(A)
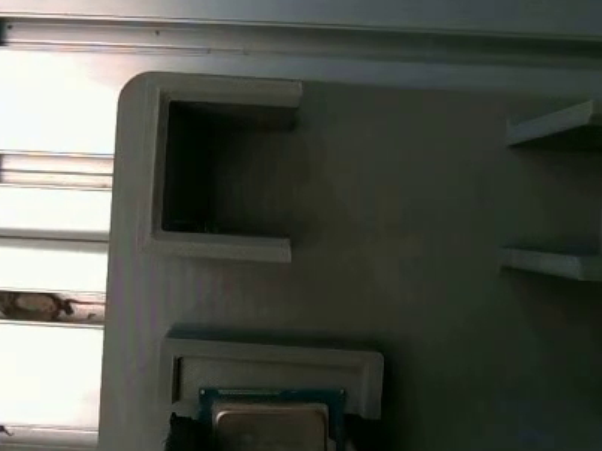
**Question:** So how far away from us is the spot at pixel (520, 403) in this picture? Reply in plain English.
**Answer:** Along the camera's viewing axis, the spot at pixel (520, 403) is 0.171 m out.

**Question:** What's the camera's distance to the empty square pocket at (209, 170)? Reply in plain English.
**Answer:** The camera is separated from the empty square pocket at (209, 170) by 0.160 m.

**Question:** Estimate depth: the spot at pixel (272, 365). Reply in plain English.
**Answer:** The distance between the lens and the spot at pixel (272, 365) is 0.155 m.

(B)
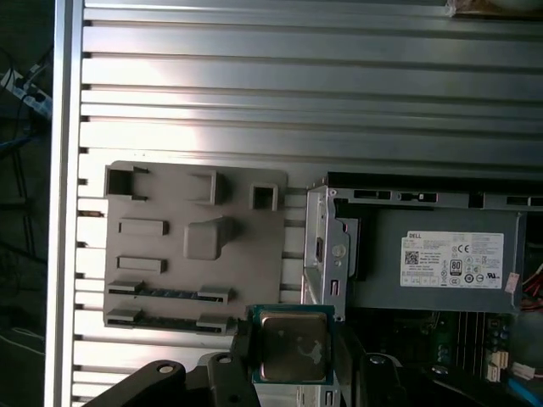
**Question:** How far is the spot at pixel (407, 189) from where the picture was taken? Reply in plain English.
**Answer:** The range from the camera to the spot at pixel (407, 189) is 0.243 m.

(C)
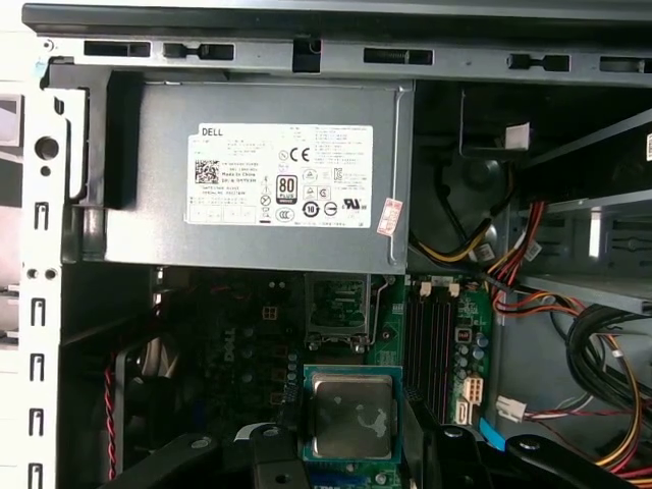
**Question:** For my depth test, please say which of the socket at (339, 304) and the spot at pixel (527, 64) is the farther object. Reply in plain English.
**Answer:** Looking at the socket at (339, 304) and the spot at pixel (527, 64), the one further back is the socket at (339, 304).

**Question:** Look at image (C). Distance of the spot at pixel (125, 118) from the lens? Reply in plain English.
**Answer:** Measured from the camera, the spot at pixel (125, 118) is 0.168 m away.

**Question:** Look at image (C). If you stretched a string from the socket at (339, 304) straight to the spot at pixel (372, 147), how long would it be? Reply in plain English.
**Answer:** distance from the socket at (339, 304) to the spot at pixel (372, 147) is roughly 0.166 m

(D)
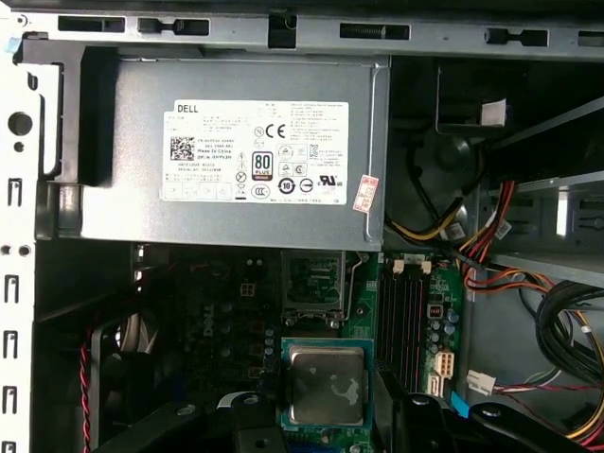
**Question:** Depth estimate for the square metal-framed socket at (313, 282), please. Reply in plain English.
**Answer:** The depth of the square metal-framed socket at (313, 282) is 0.296 m.

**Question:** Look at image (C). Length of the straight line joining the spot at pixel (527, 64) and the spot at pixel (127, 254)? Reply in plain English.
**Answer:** Taking depth into account, the spot at pixel (527, 64) and the spot at pixel (127, 254) are 0.180 m apart.

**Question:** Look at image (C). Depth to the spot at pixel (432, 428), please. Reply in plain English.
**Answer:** The spot at pixel (432, 428) appears at a camera distance of 0.115 m.

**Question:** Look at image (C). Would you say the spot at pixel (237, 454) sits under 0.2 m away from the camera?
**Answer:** Yes.

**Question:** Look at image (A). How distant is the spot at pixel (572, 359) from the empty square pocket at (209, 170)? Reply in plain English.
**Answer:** The distance separating the empty square pocket at (209, 170) and the spot at pixel (572, 359) is roughly 0.113 m.

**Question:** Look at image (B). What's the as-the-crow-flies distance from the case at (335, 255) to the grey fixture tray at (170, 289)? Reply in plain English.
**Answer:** The estimated distance from the grey fixture tray at (170, 289) to the case at (335, 255) is 0.249 m.

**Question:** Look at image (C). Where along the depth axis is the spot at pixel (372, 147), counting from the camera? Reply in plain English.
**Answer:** The range from the camera to the spot at pixel (372, 147) is 0.167 m.

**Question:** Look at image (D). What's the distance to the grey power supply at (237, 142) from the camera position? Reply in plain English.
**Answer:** Looking through the camera, the grey power supply at (237, 142) is about 0.157 m away.

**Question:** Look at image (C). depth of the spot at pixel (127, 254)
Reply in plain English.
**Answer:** The z-distance from the camera to the spot at pixel (127, 254) is 0.171 m.

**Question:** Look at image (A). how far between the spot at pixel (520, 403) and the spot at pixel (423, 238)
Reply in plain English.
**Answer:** The segment joining the spot at pixel (520, 403) and the spot at pixel (423, 238) has a length of 0.054 m.

